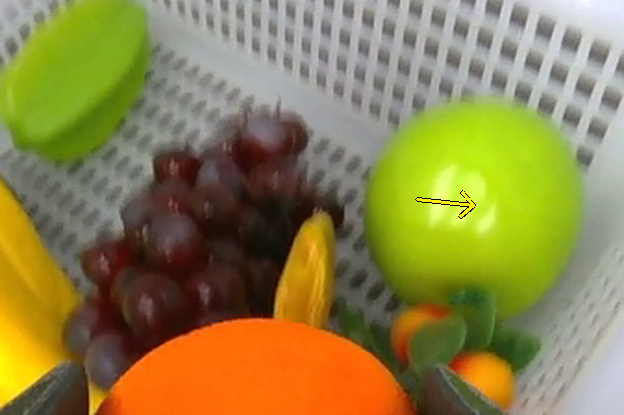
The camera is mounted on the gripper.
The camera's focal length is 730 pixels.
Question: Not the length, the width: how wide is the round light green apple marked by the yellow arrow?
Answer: 0.076 m wide.

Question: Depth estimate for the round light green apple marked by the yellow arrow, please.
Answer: Maybe 0.240 m.

